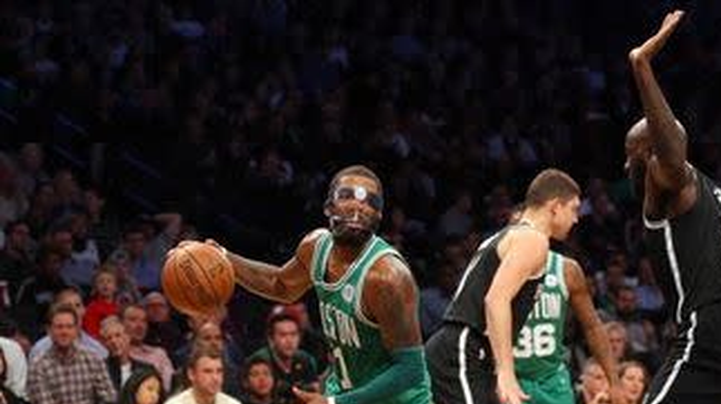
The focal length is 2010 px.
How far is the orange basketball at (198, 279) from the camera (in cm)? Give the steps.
Edges: (198, 241), (198, 318)
Real span ≈ 29.8 cm
Span in the image = 318 − 241 = 77 px
Distance from the camera = focal length × real span / span in the image = 2010 × 29.8 / 77 = 777.9 cm
